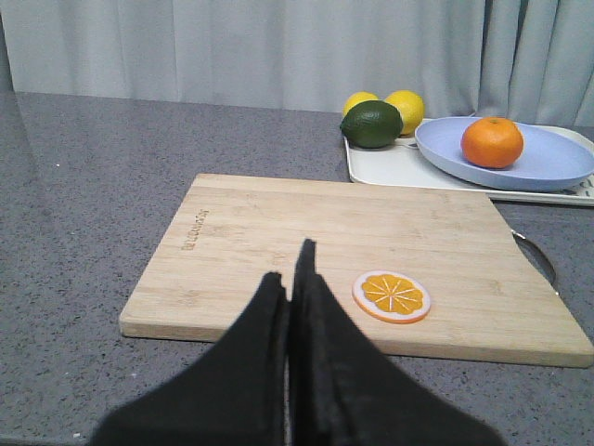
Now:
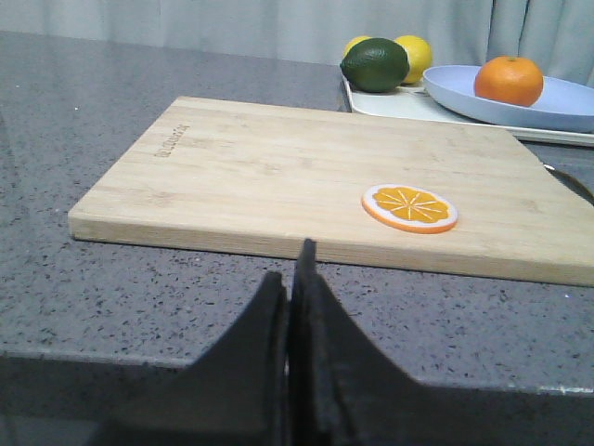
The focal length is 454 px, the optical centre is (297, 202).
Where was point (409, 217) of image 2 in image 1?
[390, 309]
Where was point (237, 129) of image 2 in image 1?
[249, 211]
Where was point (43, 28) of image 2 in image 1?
[71, 89]
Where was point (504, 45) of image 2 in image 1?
[494, 89]
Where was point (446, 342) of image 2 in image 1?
hidden
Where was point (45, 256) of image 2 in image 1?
[103, 355]
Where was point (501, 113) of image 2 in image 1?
[483, 178]
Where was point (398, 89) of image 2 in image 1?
[394, 142]
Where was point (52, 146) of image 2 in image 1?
[96, 235]
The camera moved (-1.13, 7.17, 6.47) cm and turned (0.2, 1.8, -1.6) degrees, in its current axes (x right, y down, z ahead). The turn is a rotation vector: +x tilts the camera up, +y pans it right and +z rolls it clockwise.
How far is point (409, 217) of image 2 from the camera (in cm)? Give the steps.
Same point in image 1: (390, 309)
Lens distortion: small
With the camera's turn undone = (390, 309) rotated by (-0.2, -1.8, 1.6) degrees = (372, 312)
Parallax in y = 312 − 217 = 95 px
Pixels from centre = 312 − 202 = 110 px
Depth = (focal length × move down − pixels from centre × move ahead) / parallax = (454 × 7.17 − 110 × 6.47) / 95 = (3255.18 − 711.7) / 95 = 2543.48 / 95 = 26.8 cm
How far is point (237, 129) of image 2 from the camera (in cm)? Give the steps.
Same point in image 1: (249, 211)
Lens distortion: small
With the camera's turn undone = (249, 211) rotated by (-0.2, -1.8, 1.6) degrees = (234, 211)
Parallax in y = 211 − 129 = 82 px
Pixels from centre = 211 − 202 = 9 px
Depth = (focal length × move down − pixels from centre × move ahead) / parallax = (454 × 7.17 − 9 × 6.47) / 82 = (3255.18 − 58.23) / 82 = 3196.95 / 82 = 39.0 cm
